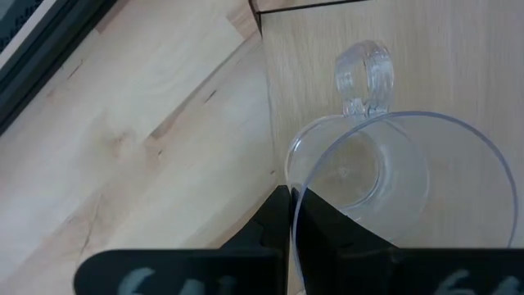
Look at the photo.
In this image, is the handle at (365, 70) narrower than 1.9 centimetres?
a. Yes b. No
b. No
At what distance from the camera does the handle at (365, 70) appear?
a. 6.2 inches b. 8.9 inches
a. 6.2 inches
